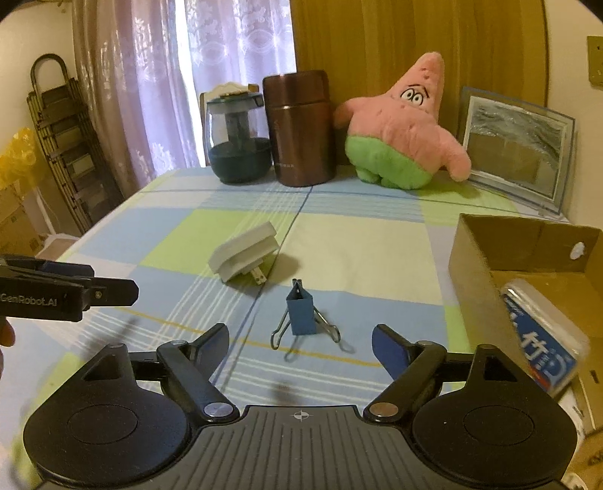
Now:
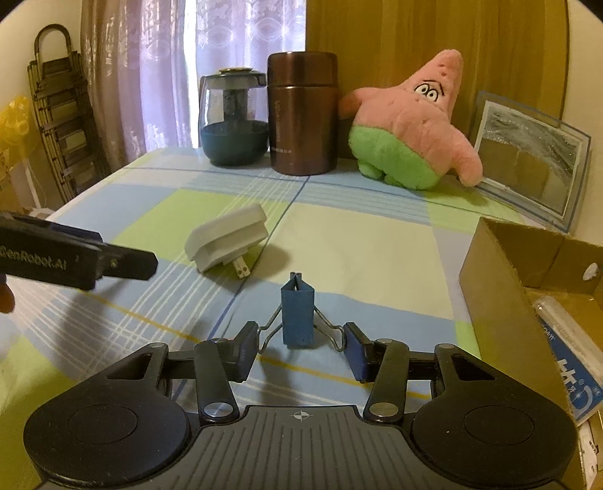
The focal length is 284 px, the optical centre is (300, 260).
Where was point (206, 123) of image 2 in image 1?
[212, 144]
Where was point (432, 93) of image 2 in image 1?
[418, 97]
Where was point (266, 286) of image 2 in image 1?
[280, 289]
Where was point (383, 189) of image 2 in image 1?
[380, 192]
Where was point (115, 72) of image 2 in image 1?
[115, 97]
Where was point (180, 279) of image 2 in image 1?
[207, 290]
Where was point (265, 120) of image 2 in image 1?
[266, 136]
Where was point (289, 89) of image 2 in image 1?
[285, 108]
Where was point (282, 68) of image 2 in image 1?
[277, 90]
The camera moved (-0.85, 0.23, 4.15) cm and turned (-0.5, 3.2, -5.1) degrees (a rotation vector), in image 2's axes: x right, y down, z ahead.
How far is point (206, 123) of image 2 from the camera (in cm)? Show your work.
Match in image 1: (212, 144)
Lens distortion: too large to triangulate
Depth by eye ≈ 42.7 cm
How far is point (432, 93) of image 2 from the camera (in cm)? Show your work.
Match in image 1: (418, 97)
Lens distortion: too large to triangulate
Depth by eye ≈ 32.7 cm
